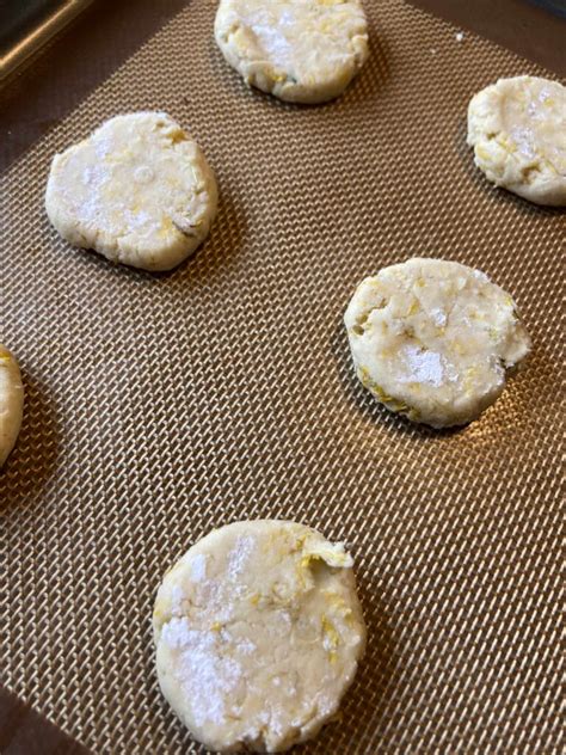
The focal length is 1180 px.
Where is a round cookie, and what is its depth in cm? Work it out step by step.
Position in the image: (258, 634)
Edge pixels: (227, 749), (289, 522)
Apparent size = sqrt((289 - 227)^2 + (749 - 522)^2) = 235 px
Physical size ≈ 6.0 cm
Depth = focal length * physical size / apparent size = 1180 * 6.0 / 235 = 30.1 cm
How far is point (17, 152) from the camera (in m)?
0.385
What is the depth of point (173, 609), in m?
0.304
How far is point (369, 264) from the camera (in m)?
0.373
